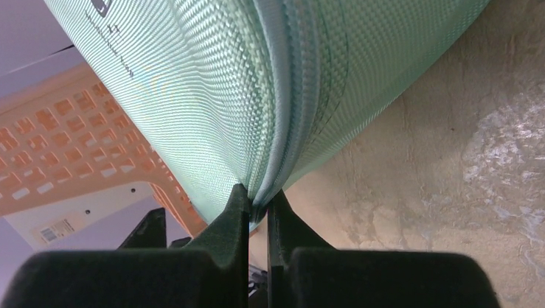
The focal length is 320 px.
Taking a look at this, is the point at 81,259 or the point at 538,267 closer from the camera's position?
the point at 81,259

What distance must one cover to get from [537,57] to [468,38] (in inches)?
0.87

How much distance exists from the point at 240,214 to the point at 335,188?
15.7 cm

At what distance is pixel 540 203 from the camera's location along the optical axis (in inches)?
5.10

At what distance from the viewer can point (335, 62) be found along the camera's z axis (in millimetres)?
83

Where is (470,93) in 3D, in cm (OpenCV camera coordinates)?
(7.8, -2.4, 12.7)

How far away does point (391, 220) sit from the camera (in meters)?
0.214

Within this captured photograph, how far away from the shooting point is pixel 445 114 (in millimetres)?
141

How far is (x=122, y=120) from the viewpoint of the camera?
1.198 ft

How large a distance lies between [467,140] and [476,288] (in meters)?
0.126

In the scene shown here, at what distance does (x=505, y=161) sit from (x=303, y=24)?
111 millimetres

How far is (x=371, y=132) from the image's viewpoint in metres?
0.184

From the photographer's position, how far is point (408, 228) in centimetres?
20.5

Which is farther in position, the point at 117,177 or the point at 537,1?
the point at 117,177

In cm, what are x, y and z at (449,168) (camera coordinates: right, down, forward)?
(8.5, 0.7, 15.5)

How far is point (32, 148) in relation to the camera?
0.320 m

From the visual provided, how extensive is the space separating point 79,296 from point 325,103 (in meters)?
0.076

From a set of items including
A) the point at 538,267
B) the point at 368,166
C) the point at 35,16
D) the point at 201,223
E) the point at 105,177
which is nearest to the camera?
the point at 538,267

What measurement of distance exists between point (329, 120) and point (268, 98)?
0.025 m

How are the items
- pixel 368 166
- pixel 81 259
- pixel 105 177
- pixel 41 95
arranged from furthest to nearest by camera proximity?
pixel 105 177, pixel 41 95, pixel 368 166, pixel 81 259

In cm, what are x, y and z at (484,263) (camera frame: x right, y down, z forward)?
(11.2, 5.8, 17.0)

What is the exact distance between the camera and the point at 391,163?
18.5cm

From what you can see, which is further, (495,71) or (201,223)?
(201,223)
